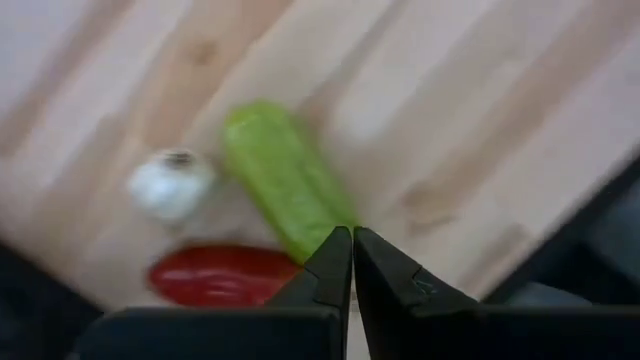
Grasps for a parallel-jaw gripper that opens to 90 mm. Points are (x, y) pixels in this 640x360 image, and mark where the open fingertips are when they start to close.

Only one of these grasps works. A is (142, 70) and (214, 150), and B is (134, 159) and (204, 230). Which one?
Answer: B

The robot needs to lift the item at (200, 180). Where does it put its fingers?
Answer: [[146, 134], [232, 215]]

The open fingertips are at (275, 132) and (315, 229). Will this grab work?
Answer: No

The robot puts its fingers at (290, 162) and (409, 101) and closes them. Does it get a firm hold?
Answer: No

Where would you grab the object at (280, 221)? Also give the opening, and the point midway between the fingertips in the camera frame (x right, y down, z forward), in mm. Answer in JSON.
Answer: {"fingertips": [[242, 197], [334, 144]], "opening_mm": 64, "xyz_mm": [-21, -7, 194]}

